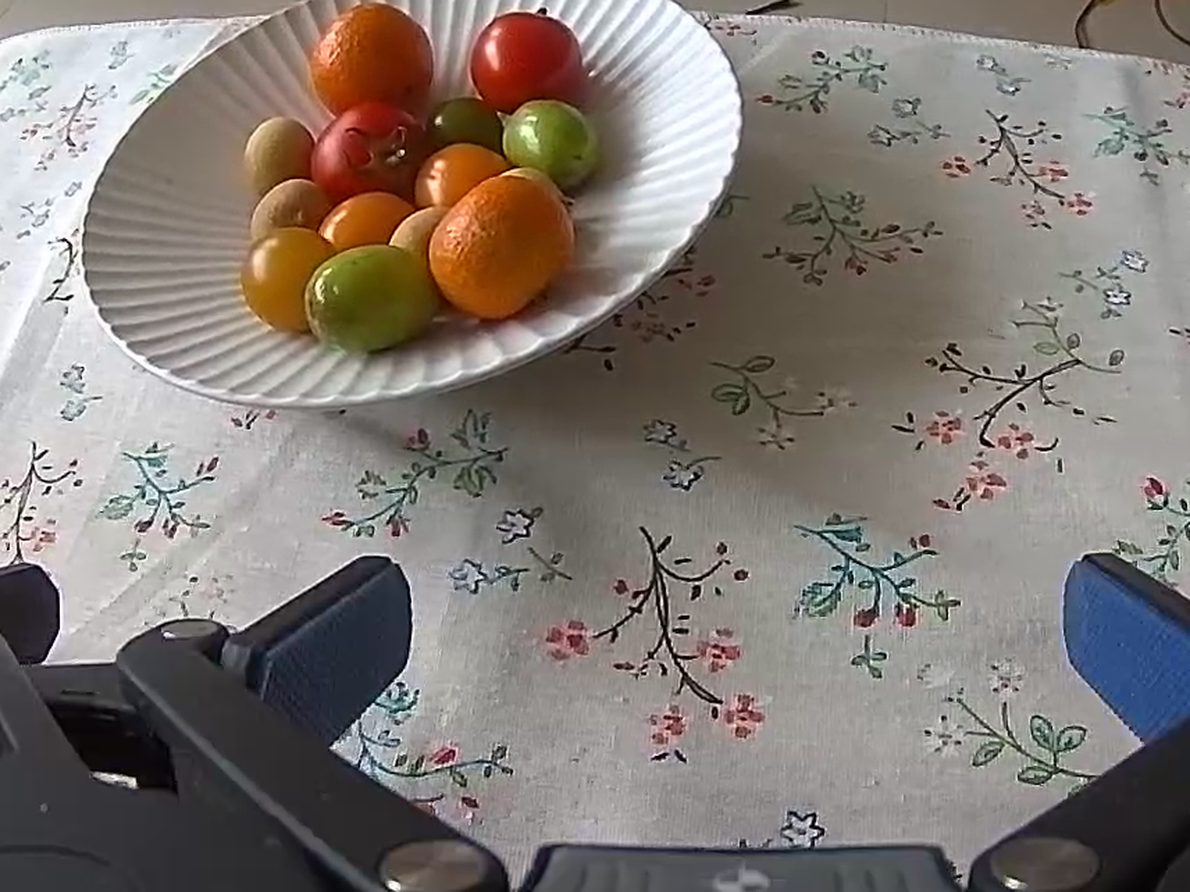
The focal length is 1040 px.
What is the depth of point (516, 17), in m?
0.31
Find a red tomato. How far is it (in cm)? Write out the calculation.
Position in the image: (524, 54)
Opposite edges: (471, 68), (580, 53)
Size in the image = √((580 - 471)² + (68 - 53)²) = 110 px
Physical size ≈ 3.5 cm
Depth = focal length · physical size / size in the image = 1040 · 3.5 / 110 = 33.1 cm
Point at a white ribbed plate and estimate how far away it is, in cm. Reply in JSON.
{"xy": [161, 242], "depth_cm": 27.9}
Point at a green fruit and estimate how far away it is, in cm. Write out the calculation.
Position in the image: (370, 299)
Opposite edges: (353, 249), (386, 349)
Size in the image = √((386 - 353)² + (349 - 249)²) = 105 px
Physical size ≈ 2.6 cm
Depth = focal length · physical size / size in the image = 1040 · 2.6 / 105 = 25.8 cm
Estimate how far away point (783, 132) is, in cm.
35.4
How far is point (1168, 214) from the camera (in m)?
0.33
